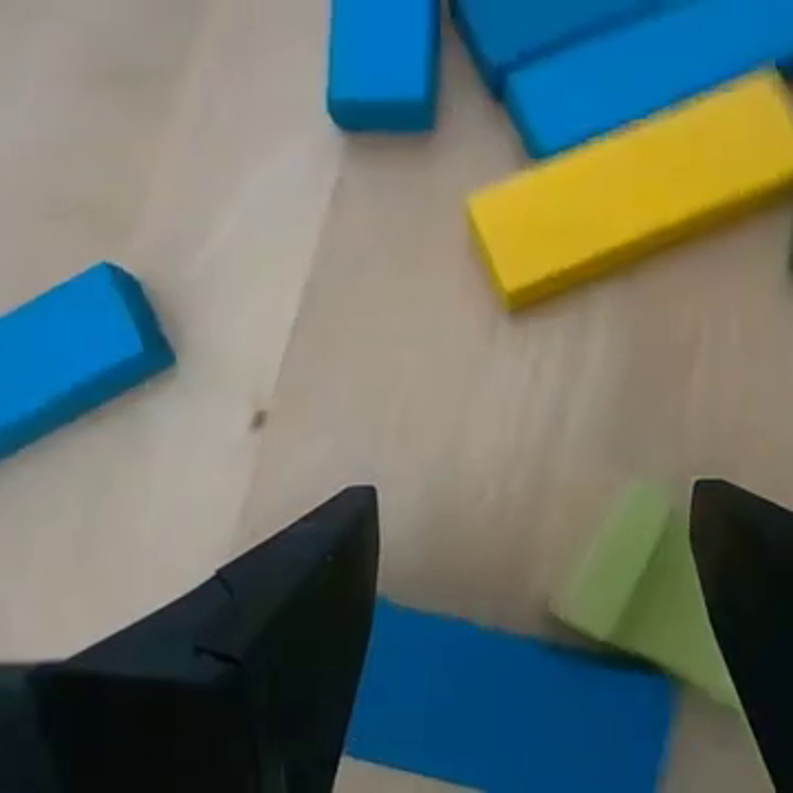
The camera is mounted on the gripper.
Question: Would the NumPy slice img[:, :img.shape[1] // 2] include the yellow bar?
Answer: No.

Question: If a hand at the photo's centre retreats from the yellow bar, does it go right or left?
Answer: Left.

